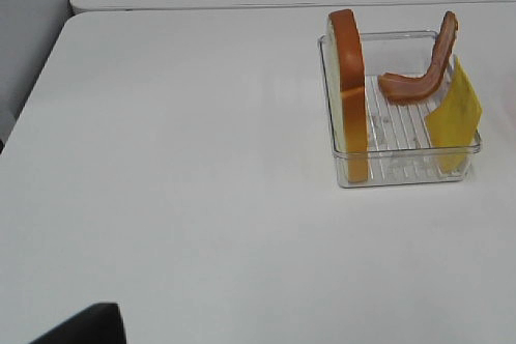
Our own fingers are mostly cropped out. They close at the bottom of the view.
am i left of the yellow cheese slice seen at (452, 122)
yes
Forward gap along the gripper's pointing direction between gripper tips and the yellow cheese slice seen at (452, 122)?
Around 39.0 cm forward.
